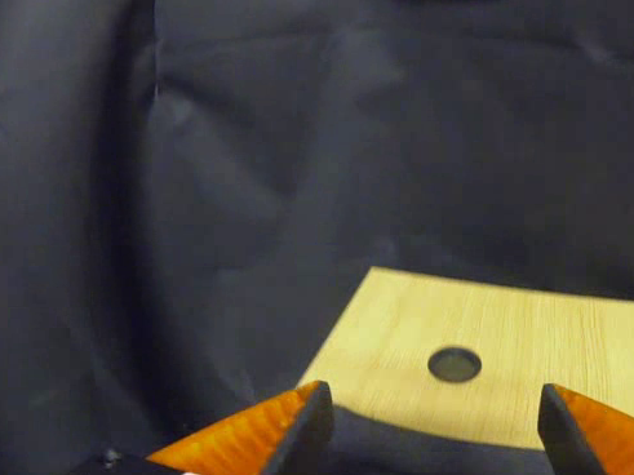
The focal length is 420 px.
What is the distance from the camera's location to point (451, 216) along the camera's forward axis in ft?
1.533

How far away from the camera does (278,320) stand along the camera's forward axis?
0.661m

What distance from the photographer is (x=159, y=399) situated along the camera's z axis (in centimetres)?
63.1

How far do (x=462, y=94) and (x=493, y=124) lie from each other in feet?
0.155

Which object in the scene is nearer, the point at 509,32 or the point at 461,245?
the point at 509,32

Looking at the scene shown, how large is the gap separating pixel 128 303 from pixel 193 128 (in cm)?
30.0

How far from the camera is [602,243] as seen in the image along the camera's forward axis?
38.7cm

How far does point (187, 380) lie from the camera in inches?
26.85

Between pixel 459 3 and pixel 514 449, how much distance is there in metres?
0.468

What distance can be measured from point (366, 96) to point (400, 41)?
7.9 centimetres

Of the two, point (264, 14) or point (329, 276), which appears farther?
point (329, 276)

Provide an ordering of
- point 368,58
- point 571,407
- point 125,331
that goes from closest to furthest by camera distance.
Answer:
point 571,407
point 368,58
point 125,331

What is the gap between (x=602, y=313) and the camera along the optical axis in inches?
15.81

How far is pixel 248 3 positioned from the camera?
409 millimetres

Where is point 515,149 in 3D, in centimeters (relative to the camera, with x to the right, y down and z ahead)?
(19.8, -10.4, 37.5)

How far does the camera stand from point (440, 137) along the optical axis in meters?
0.411

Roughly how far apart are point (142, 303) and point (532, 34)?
2.098ft

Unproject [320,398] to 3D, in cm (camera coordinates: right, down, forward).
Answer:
(-0.2, 6.8, 14.6)

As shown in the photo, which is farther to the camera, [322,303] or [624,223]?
[322,303]

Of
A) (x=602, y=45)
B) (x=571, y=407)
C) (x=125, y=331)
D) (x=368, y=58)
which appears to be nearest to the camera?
(x=571, y=407)

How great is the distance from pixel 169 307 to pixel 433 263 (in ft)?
1.372

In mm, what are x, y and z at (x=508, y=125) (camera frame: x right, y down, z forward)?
(185, -128, 365)

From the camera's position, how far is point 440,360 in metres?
0.396
